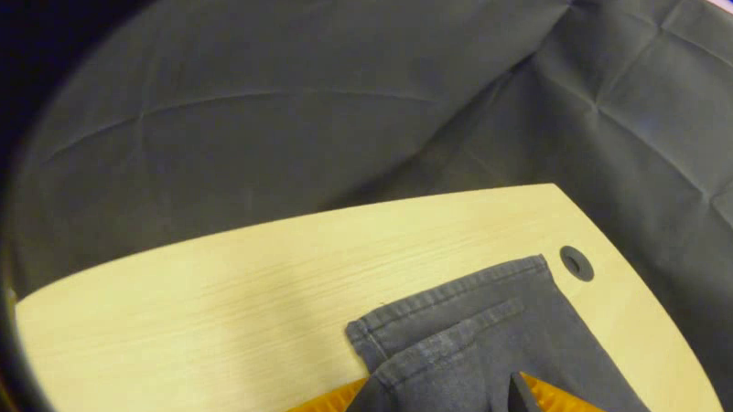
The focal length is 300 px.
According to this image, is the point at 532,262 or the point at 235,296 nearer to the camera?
the point at 235,296

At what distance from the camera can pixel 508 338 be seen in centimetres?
17.1

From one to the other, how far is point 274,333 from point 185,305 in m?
0.067

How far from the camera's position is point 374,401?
0.369 feet

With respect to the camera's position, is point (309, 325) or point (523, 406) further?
point (309, 325)

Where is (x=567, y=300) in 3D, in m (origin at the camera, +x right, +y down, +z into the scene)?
(0.180, 0.092, 0.205)

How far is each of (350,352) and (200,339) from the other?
0.097 m

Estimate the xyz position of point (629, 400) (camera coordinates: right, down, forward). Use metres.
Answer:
(0.215, 0.179, 0.114)

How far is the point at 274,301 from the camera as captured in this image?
17.2cm

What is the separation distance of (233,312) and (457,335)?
0.479ft

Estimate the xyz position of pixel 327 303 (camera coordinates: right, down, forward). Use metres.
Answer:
(-0.028, 0.070, 0.179)

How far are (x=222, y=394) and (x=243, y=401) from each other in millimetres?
14

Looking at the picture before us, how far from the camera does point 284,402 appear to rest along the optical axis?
0.123 metres

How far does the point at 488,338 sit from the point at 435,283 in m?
0.062

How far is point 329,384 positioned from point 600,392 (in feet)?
0.696

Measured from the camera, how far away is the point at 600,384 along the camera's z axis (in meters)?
0.134

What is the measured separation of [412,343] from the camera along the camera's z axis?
161 mm

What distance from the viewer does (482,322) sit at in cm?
17.8

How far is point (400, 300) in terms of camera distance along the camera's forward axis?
0.186 meters

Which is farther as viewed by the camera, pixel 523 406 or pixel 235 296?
pixel 235 296

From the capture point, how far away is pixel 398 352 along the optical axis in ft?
0.508
